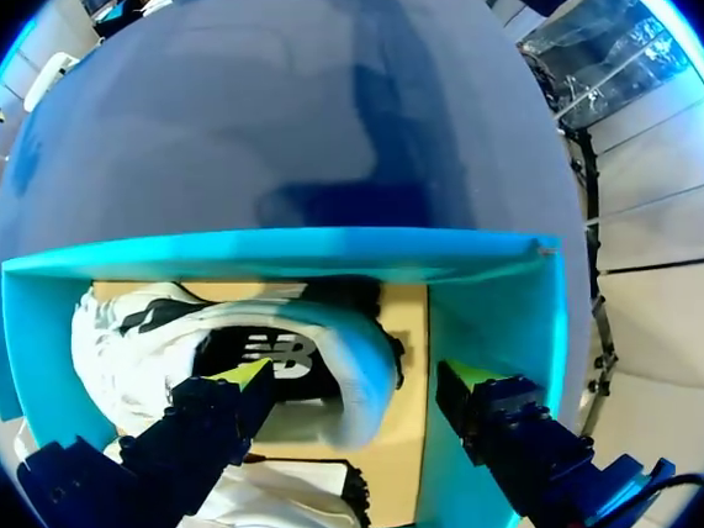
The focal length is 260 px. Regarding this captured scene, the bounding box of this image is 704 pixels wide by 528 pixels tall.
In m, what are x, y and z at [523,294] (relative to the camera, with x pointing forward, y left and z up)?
(0.089, -0.069, -0.012)

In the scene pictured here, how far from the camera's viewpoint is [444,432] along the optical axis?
6.20 inches

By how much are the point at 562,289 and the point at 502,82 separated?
341 mm

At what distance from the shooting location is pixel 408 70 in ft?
0.778

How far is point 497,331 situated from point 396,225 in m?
0.130

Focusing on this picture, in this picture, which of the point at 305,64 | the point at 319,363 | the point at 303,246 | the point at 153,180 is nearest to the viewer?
the point at 303,246

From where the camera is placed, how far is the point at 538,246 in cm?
7.1

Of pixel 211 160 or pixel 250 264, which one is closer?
pixel 250 264

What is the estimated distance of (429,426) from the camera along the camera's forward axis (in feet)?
0.605

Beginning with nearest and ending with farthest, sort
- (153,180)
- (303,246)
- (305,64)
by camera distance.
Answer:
(303,246), (153,180), (305,64)

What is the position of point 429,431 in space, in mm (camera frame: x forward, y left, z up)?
(183, -66, -143)

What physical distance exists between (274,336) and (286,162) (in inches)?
5.91

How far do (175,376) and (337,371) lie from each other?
0.076 meters

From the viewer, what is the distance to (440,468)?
0.495 feet

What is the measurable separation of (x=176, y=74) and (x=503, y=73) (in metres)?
0.458

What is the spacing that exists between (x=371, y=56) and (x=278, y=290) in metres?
0.282

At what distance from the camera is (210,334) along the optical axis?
11.2 centimetres

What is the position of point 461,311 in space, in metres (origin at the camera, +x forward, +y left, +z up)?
(0.147, -0.067, -0.029)

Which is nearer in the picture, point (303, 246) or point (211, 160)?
point (303, 246)

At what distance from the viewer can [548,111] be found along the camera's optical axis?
25.1cm

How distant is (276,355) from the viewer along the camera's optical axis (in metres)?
0.153

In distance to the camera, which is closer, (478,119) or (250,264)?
(250,264)

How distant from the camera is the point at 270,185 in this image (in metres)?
0.213
